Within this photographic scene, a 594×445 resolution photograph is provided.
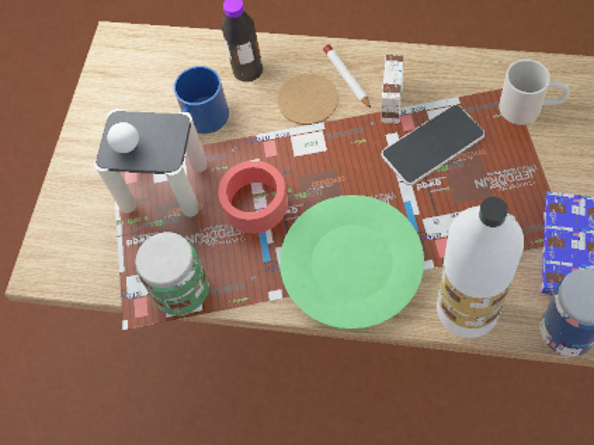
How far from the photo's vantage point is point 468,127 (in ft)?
4.26

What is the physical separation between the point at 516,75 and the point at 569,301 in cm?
41.6

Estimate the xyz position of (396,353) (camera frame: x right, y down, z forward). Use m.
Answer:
(0.220, 0.286, 1.844)

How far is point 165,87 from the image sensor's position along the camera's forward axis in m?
1.40

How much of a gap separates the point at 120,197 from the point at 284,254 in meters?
0.26

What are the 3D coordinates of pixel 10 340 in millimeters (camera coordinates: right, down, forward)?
(-651, 266, 1938)

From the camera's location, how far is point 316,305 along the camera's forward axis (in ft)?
3.90

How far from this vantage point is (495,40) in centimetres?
219.2

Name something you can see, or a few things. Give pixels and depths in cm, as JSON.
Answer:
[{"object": "mug", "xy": [528, 80], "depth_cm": 129.5}, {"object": "ball", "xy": [122, 138], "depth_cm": 114.8}, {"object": "plate", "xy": [351, 261], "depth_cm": 122.0}, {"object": "coaster", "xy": [308, 98], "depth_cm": 135.3}]

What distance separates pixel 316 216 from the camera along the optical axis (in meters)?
1.25

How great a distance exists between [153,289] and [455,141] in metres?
0.52

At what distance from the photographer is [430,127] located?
130.4 centimetres

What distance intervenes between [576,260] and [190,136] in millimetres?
585

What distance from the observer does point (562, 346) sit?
3.632ft

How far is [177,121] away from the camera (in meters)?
1.20
